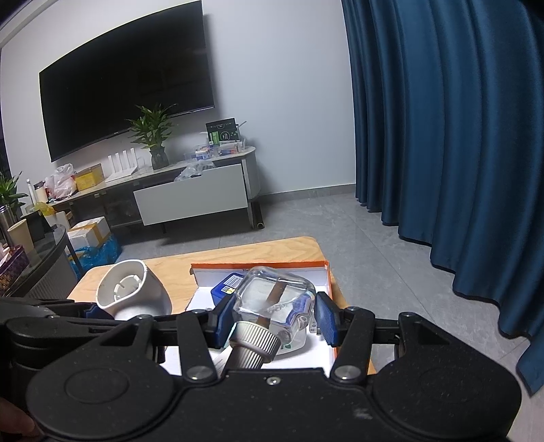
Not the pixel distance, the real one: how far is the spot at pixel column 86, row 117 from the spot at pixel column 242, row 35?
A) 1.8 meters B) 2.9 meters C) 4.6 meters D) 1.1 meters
D

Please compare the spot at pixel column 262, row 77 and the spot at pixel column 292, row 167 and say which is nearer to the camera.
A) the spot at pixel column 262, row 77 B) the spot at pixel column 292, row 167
A

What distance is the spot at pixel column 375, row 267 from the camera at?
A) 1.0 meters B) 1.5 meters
A

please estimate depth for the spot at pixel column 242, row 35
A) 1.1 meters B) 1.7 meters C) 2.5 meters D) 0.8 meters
A

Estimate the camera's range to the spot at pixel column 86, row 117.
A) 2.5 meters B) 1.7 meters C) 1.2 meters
C

